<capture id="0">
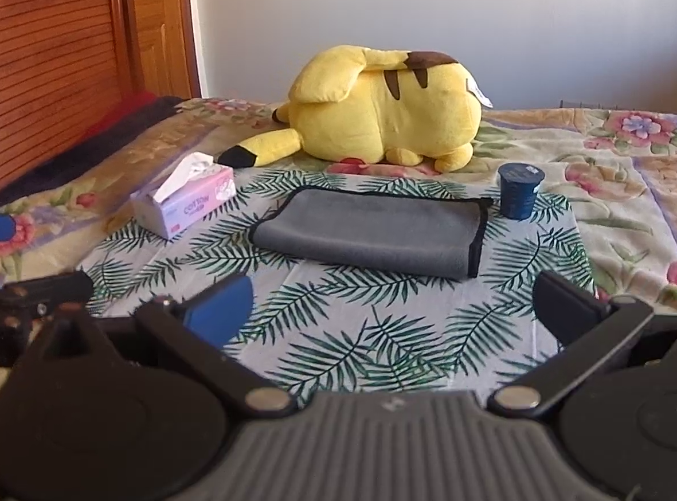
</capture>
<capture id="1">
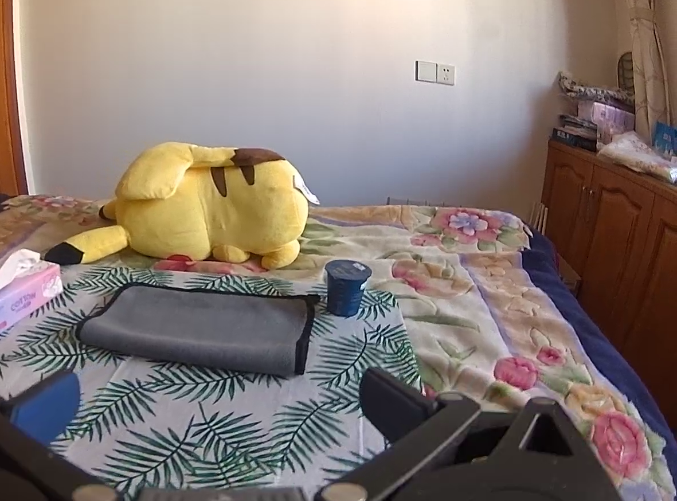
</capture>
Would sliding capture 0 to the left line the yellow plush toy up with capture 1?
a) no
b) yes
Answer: b)
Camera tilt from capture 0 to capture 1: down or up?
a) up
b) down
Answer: a)
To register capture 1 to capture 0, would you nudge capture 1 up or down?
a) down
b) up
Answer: b)
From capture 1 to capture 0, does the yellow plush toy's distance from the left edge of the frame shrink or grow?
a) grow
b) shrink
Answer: a)
